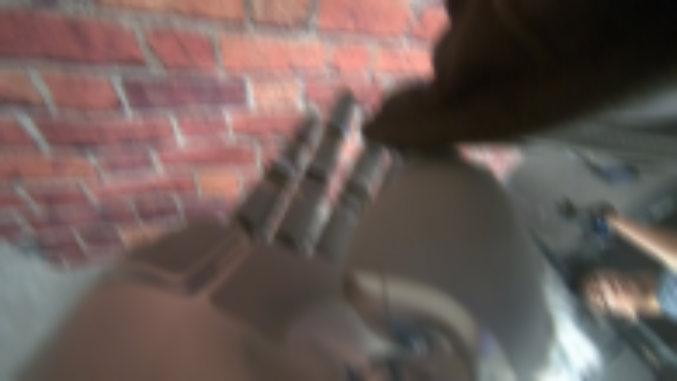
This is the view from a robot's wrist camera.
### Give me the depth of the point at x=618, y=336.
About 1.400 meters.

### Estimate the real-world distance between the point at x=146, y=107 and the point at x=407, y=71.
About 0.520 meters.

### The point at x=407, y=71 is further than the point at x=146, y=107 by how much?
About 0.122 meters.

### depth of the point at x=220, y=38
About 0.376 meters.

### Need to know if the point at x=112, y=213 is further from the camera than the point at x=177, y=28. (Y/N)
Y.

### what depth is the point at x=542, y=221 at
About 1.690 meters.

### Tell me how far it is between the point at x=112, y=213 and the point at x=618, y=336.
About 2.442 meters.

